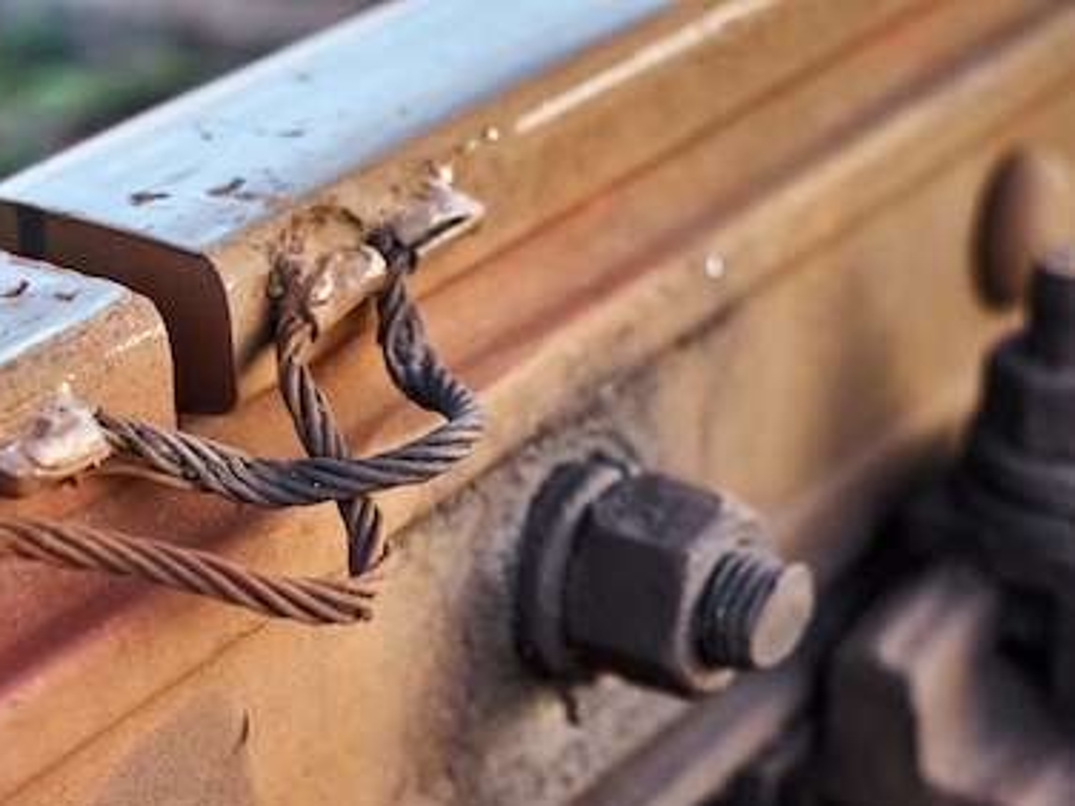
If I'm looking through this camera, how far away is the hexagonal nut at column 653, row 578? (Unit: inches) 27.5
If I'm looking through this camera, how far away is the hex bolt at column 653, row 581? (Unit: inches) 27.5
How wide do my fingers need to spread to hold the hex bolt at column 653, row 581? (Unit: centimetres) 4.2
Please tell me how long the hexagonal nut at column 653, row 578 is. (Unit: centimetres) 4.1
